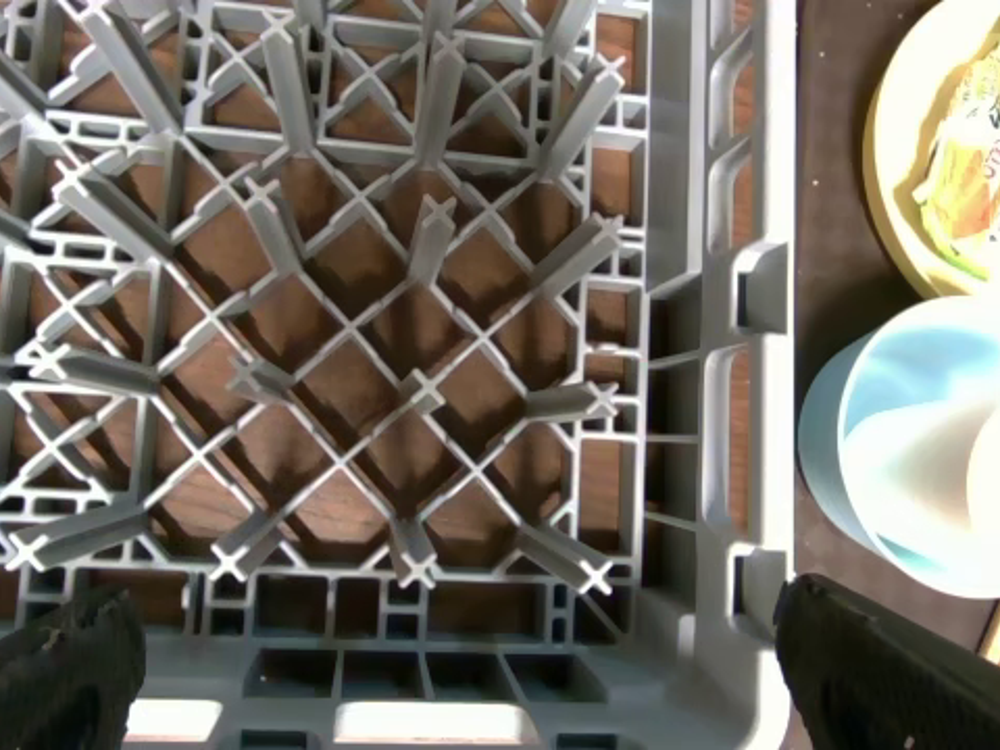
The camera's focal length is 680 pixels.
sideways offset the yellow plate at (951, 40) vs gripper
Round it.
24 cm right
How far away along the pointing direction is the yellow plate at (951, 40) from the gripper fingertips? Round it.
29 cm
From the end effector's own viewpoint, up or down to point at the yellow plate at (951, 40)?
Up
